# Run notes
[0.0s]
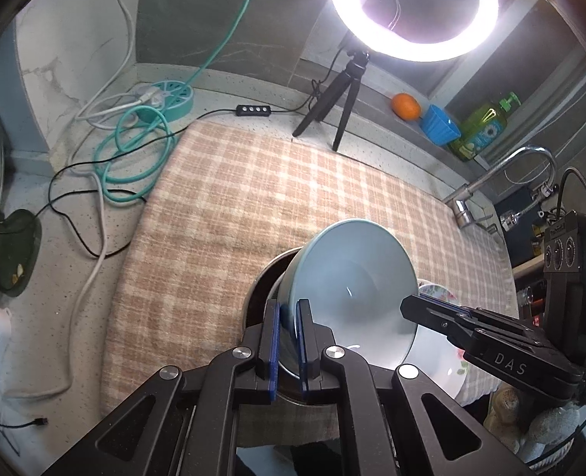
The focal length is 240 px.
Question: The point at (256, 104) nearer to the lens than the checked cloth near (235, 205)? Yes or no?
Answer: no

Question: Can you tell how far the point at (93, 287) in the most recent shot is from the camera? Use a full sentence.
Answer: The z-distance from the camera to the point at (93, 287) in the most recent shot is 0.207 meters.

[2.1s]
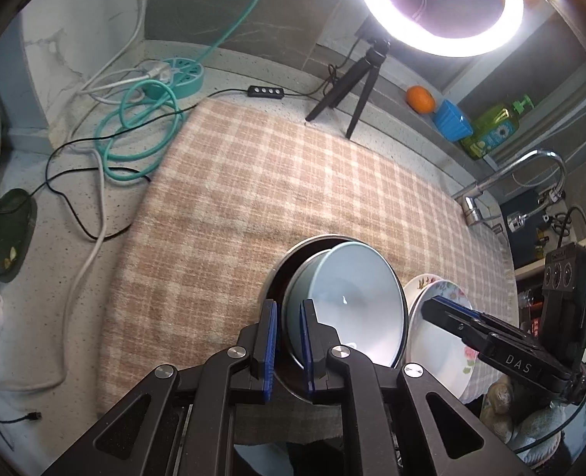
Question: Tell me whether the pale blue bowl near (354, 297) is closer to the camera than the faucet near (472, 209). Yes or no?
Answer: yes

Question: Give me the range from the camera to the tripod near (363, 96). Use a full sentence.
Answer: The estimated depth of the tripod near (363, 96) from the camera is 0.347 meters.

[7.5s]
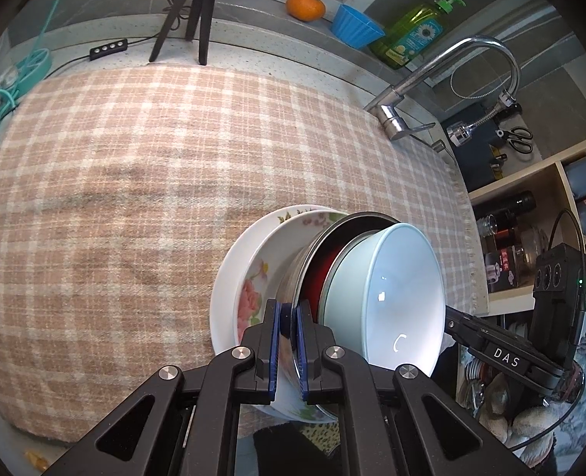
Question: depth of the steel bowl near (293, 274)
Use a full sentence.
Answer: The steel bowl near (293, 274) appears at a camera distance of 0.125 meters.

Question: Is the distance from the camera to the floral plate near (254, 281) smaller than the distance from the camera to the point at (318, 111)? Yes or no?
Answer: yes

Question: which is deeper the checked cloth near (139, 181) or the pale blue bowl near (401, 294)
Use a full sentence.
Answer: Between the pale blue bowl near (401, 294) and the checked cloth near (139, 181), the one that lies farther from the camera is the checked cloth.

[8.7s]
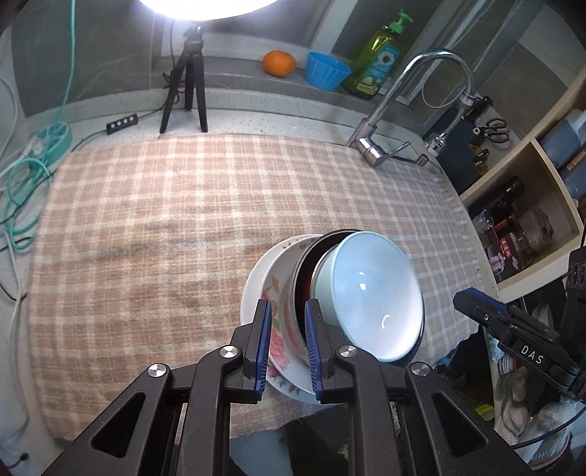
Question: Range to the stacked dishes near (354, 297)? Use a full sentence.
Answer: The camera sees the stacked dishes near (354, 297) at a depth of 0.174 meters.

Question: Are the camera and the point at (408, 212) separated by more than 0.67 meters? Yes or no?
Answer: no

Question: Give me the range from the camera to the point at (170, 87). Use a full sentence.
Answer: From the look of it, the point at (170, 87) is 0.305 meters from the camera.

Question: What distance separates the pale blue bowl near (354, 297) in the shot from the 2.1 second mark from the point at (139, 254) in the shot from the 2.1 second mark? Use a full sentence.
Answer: Between the pale blue bowl near (354, 297) in the shot from the 2.1 second mark and the point at (139, 254) in the shot from the 2.1 second mark, the distance is 0.202 meters.

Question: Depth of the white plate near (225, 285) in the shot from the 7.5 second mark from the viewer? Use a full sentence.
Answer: In camera coordinates, the white plate near (225, 285) in the shot from the 7.5 second mark has a depth of 0.166 meters.

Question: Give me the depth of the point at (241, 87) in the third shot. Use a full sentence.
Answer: From the lens, the point at (241, 87) in the third shot is about 0.263 meters away.

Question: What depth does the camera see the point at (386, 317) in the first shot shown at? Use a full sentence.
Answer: The distance from the camera to the point at (386, 317) in the first shot shown is 0.163 meters.

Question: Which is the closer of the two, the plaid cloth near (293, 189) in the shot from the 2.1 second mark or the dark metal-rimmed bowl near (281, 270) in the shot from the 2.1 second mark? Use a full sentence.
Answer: Of the two, the plaid cloth near (293, 189) in the shot from the 2.1 second mark and the dark metal-rimmed bowl near (281, 270) in the shot from the 2.1 second mark, the one nearest the camera is the dark metal-rimmed bowl.

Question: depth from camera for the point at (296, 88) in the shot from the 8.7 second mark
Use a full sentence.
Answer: The point at (296, 88) in the shot from the 8.7 second mark has a depth from the camera of 0.469 meters.

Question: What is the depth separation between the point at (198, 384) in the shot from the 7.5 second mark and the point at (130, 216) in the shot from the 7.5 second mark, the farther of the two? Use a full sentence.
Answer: With the point at (198, 384) in the shot from the 7.5 second mark set to zero depth, the point at (130, 216) in the shot from the 7.5 second mark sits at 0.108 meters.

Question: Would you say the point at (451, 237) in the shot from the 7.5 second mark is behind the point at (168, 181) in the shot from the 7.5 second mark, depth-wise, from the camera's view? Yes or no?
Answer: yes

